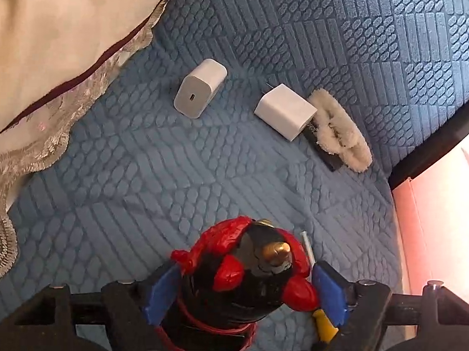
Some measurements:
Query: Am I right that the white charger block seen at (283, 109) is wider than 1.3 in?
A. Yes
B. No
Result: A
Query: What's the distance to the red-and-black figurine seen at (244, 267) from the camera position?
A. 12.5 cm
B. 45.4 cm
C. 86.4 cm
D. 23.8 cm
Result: A
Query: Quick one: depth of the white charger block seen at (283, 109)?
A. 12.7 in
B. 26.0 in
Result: A
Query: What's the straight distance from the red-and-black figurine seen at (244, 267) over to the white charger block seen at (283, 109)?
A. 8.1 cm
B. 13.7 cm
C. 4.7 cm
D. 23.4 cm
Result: D
